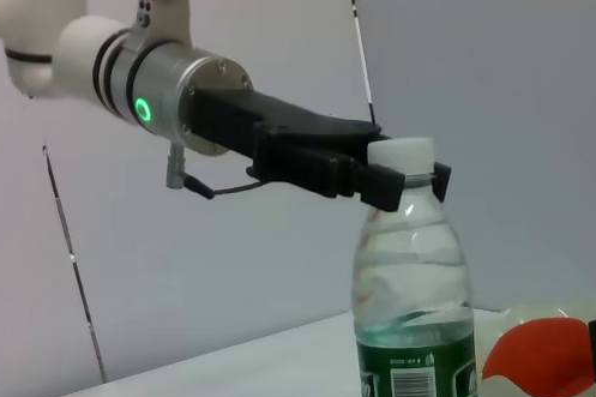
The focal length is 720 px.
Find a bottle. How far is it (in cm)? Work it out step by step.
Pixel: (414, 318)
Edge pixels: (356, 326), (473, 315)
Size in pixels = √((473 − 356)² + (326 − 315)²) = 118 px
Actual size ≈ 5.9 cm
Distance = focal length × actual size ÷ size in pixels = 720 × 5.9 ÷ 118 = 36.0 cm
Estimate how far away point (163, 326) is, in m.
0.89
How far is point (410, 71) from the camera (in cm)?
87.9
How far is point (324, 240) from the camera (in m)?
0.97
